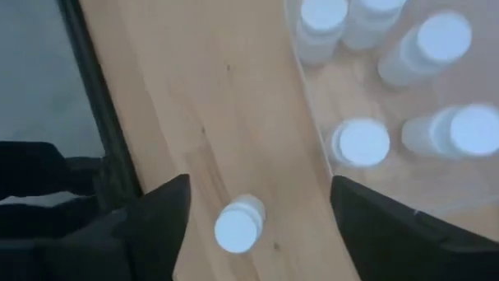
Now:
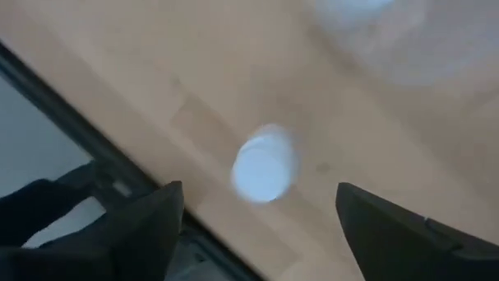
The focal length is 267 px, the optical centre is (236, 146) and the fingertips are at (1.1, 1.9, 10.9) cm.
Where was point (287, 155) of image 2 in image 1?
[261, 227]
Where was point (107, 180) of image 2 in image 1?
[107, 173]
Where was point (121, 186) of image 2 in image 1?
[115, 183]
